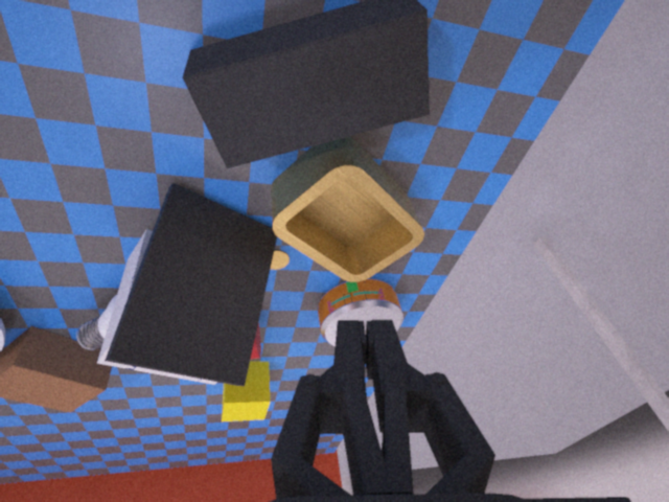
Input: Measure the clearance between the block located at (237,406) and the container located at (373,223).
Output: ~8.1in.
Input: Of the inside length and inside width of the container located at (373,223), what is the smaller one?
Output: ~2.3in.
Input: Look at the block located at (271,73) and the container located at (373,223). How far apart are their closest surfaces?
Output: ~0.7in.
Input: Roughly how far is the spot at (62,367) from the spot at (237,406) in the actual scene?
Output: ~6.9in.
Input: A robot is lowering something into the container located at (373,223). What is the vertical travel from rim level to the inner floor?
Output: ~1.3in.
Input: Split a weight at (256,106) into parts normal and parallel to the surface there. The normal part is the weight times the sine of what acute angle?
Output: ~90°.
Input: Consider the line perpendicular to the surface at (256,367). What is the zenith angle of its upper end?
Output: ~90°.
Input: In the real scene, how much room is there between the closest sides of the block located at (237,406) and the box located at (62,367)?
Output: ~4.6in.
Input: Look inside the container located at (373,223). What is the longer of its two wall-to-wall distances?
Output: ~3.4in.
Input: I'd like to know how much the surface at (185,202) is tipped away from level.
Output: ~64°.
